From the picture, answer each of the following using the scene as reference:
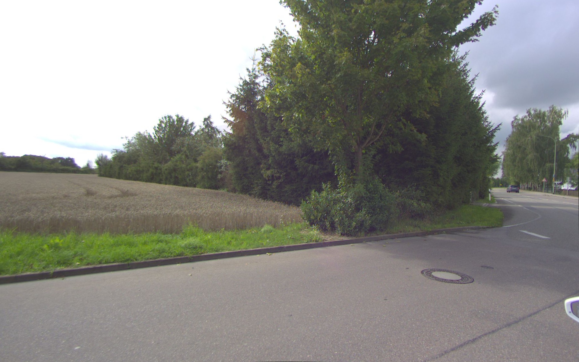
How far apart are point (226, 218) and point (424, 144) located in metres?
7.77

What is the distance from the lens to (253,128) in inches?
750

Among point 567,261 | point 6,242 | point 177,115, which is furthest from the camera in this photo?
point 177,115

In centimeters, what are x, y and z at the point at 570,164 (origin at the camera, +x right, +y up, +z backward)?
(5783, 375, -6155)

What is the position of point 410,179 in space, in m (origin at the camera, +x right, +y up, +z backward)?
(4.54, 0.12, -11.30)

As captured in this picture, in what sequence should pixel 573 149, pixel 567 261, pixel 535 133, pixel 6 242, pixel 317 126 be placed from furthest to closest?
pixel 535 133
pixel 573 149
pixel 317 126
pixel 567 261
pixel 6 242

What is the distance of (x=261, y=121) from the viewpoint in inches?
713

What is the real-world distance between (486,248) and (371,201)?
9.84 feet

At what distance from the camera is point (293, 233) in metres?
7.66

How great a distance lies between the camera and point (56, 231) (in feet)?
19.9

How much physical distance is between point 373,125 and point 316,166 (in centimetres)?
405

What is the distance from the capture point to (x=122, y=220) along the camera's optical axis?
23.0ft

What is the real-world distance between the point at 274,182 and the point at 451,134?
922 cm

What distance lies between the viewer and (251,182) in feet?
63.9

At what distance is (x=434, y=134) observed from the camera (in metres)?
11.3

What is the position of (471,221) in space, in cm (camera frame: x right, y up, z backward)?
(669, -137, -1105)

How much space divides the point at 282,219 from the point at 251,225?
1.10m

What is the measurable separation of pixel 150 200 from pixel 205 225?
4493mm

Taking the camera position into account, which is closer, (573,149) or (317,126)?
(317,126)

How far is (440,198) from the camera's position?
11.8 meters

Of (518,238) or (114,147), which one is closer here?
(518,238)

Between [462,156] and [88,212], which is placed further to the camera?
[462,156]

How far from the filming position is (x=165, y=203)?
400 inches
